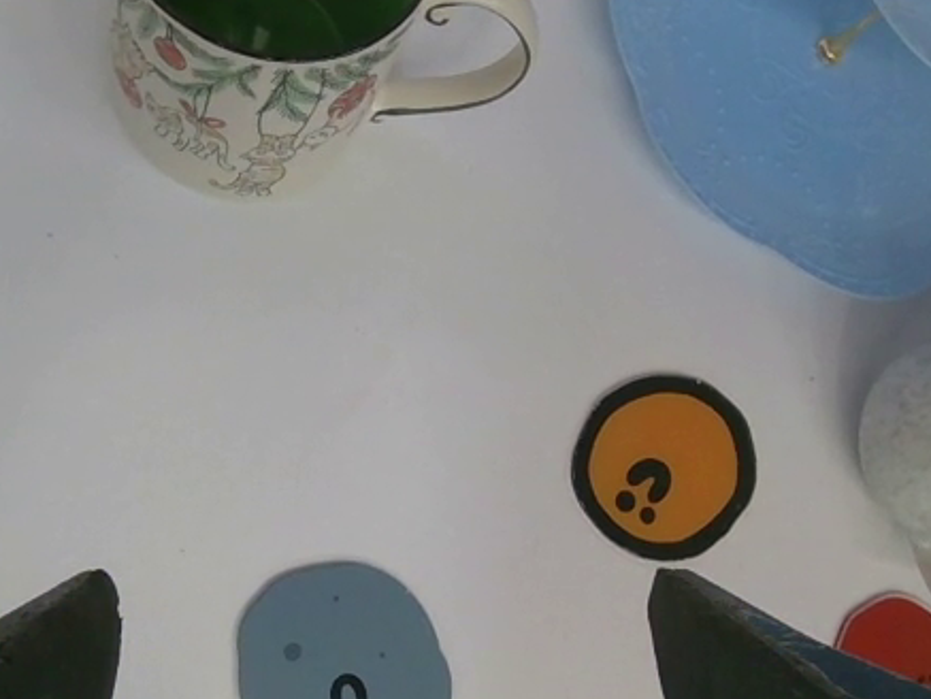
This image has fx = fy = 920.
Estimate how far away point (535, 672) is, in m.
0.39
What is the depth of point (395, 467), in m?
0.38
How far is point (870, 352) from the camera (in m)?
0.45
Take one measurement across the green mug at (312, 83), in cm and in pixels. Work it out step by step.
Actual size ≈ 14.6 cm
Edge pixels: (118, 83), (516, 83)
Apparent size = 516 - 118 = 398 px
